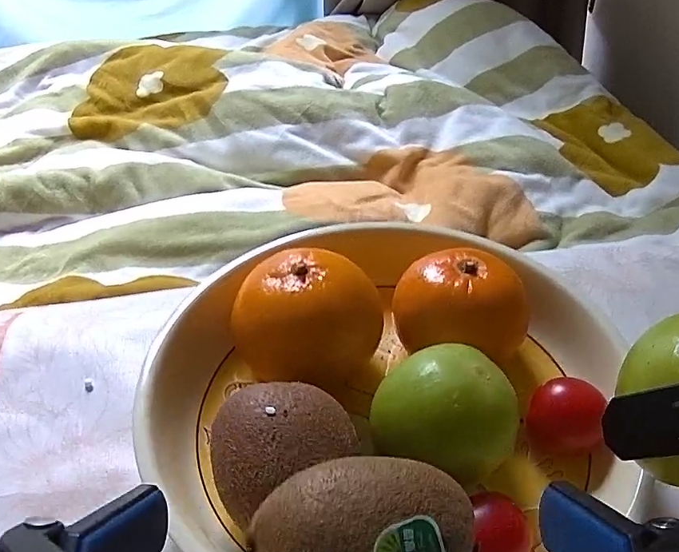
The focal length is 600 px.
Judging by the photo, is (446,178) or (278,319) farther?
(446,178)

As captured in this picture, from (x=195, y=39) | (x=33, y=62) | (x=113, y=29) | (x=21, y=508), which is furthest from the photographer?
(x=113, y=29)

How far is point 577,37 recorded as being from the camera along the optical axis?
1.260 meters

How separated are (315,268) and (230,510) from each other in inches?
3.89

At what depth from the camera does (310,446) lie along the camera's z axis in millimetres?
182

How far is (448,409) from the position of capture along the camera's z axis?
0.191 metres

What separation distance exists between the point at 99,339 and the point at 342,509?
183 millimetres

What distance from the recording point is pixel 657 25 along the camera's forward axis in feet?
3.339

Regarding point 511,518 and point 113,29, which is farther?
point 113,29

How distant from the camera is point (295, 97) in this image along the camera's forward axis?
77.9 centimetres

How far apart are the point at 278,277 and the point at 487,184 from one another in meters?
0.501

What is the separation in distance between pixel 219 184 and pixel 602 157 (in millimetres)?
526

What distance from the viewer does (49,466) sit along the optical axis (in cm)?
22.4

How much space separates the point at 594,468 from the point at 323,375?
11.4 cm

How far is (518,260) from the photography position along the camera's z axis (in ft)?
0.897

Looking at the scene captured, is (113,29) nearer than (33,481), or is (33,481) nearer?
(33,481)

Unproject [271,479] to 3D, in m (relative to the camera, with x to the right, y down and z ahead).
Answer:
(-0.021, 0.062, 0.175)

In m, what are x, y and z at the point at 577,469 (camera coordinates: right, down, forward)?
(0.095, 0.075, 0.215)

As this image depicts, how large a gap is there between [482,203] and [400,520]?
0.556 m

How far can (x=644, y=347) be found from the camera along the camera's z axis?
162mm

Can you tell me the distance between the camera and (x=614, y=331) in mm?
238

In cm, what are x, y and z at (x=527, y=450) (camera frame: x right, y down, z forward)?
(7.7, 6.9, 22.6)

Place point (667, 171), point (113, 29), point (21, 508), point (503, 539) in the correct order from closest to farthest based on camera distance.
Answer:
1. point (503, 539)
2. point (21, 508)
3. point (667, 171)
4. point (113, 29)
